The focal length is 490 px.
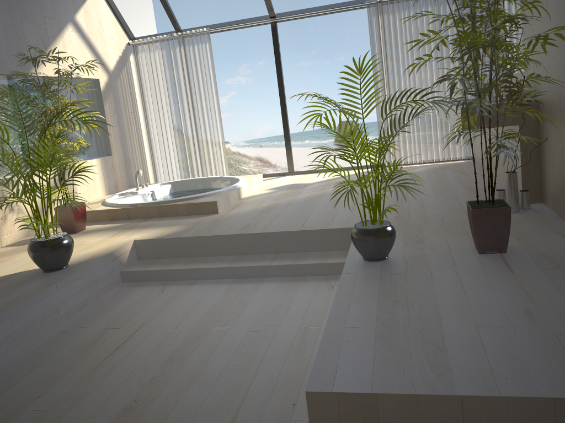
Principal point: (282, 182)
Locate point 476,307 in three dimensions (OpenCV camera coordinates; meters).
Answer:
(0.83, 0.53, 2.07)

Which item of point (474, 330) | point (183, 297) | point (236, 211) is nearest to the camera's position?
point (474, 330)

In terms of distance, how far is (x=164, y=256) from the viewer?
13.1ft

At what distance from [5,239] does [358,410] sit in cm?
402

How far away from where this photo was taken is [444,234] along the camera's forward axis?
3.16 m

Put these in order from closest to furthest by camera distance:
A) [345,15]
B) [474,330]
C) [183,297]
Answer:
[474,330] → [183,297] → [345,15]

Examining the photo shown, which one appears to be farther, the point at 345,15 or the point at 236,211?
the point at 345,15

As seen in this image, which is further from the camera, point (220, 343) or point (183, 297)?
point (183, 297)

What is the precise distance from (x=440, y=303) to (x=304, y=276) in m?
1.42

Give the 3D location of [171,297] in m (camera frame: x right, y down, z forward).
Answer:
(-0.77, 0.80, 3.38)

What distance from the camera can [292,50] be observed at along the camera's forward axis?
16.4 metres

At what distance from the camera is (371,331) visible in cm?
198

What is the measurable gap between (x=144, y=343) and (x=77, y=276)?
920mm

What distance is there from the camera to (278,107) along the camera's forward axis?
16678 millimetres

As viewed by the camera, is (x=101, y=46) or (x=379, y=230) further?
(x=101, y=46)

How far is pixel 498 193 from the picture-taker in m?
3.62

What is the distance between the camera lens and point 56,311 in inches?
122

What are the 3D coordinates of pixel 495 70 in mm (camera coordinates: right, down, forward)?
(1076, -564, 2465)

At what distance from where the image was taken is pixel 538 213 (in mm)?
3372

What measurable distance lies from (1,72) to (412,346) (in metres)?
4.49

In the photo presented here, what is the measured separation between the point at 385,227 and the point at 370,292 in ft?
1.38

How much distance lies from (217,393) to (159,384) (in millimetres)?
315

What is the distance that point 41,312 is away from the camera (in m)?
2.97
